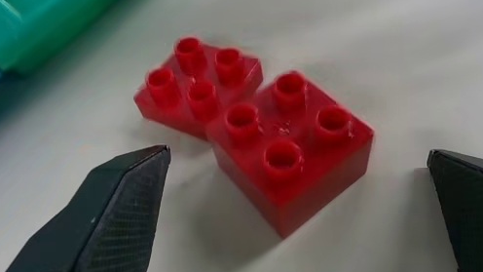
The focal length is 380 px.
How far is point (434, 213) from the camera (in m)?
0.10
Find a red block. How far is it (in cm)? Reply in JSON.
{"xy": [291, 148], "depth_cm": 9.5}
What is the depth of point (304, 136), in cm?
10.3
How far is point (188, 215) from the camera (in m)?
0.12
